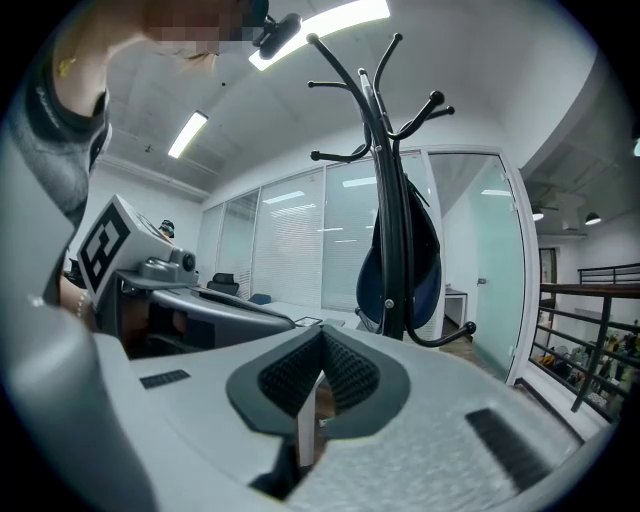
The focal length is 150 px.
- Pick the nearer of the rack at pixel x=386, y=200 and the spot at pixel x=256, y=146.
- the rack at pixel x=386, y=200
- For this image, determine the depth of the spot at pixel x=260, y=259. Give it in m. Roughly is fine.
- 1.91 m
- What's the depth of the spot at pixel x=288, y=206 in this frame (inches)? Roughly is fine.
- 72 in
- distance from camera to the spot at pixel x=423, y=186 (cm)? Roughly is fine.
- 120 cm
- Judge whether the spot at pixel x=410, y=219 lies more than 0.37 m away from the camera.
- no
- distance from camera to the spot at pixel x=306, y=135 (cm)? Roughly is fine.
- 187 cm
